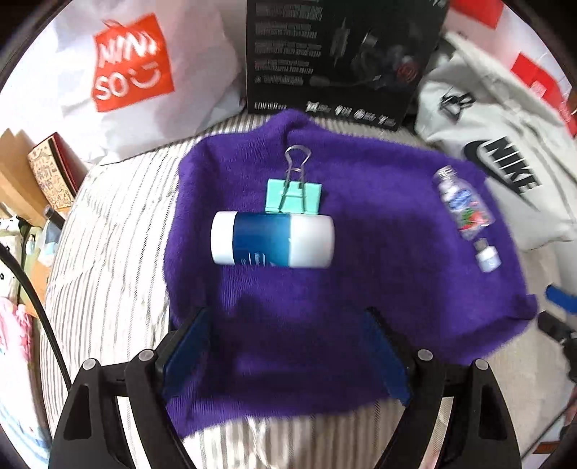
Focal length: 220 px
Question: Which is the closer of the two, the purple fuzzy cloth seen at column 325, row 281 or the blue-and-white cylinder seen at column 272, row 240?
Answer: the blue-and-white cylinder

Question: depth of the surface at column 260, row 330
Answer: 5.5 in

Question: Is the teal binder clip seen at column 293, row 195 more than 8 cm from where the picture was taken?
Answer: yes

